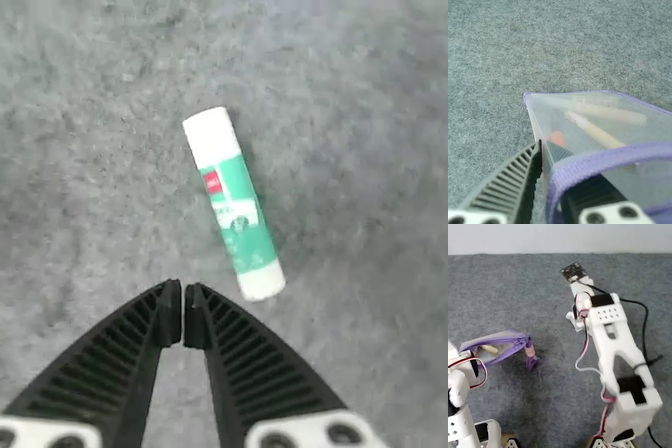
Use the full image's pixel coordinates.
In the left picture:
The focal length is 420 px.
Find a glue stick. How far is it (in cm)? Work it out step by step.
Pixel: (232, 203)
Opposite edges: (202, 111), (268, 297)
Size in pixels = √((268 - 202)² + (297 - 111)²) = 197 px
True size ≈ 8.3 cm
Distance = focal length · true size / size in pixels = 420 · 8.3 / 197 = 17.7 cm
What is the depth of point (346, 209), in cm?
19.5
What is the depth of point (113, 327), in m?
0.107
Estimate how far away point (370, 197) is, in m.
0.196
